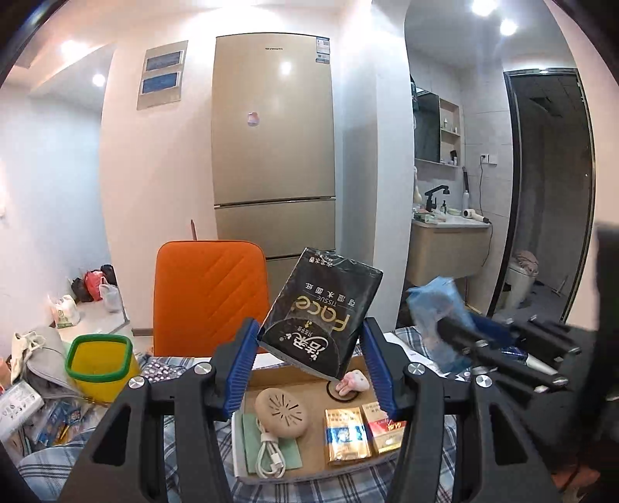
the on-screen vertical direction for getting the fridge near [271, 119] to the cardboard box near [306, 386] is down
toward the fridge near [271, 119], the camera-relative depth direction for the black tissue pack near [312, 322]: farther
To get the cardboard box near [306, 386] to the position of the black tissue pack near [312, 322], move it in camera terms 7 mm right, 176 mm up and 236 mm back.
